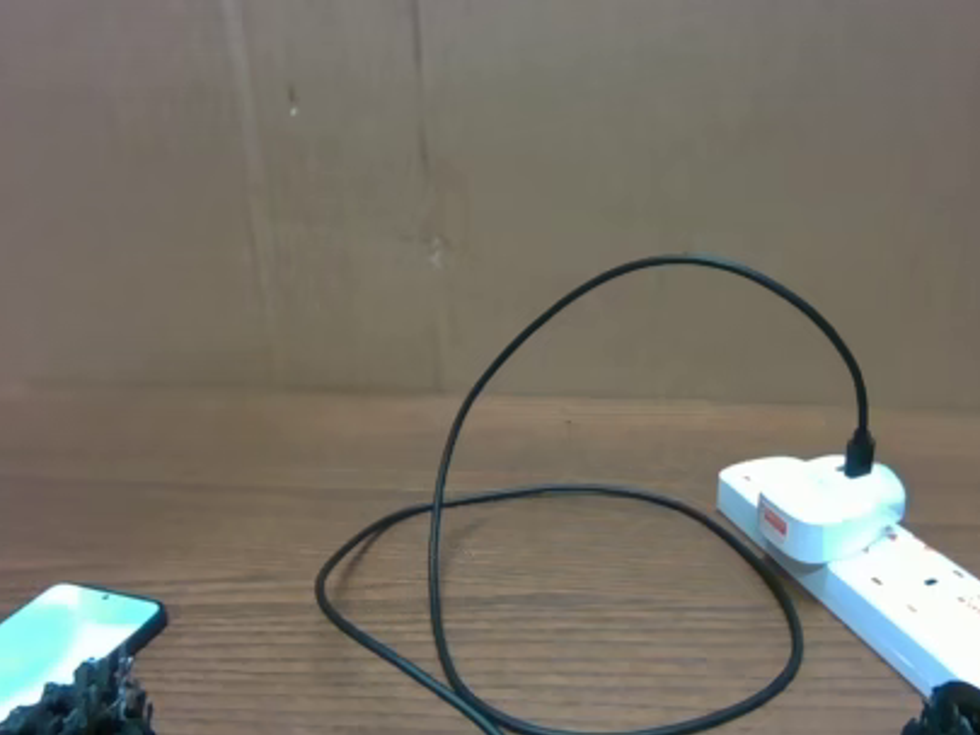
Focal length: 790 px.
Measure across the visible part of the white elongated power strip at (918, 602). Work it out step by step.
Real size ≈ 5.5 cm
Opposite edges: (876, 650), (952, 564)
Size in pixels = √((952 - 876)² + (650 - 564)²) = 115 px
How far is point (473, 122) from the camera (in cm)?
55.9
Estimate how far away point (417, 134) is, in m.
0.567
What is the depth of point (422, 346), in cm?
63.7
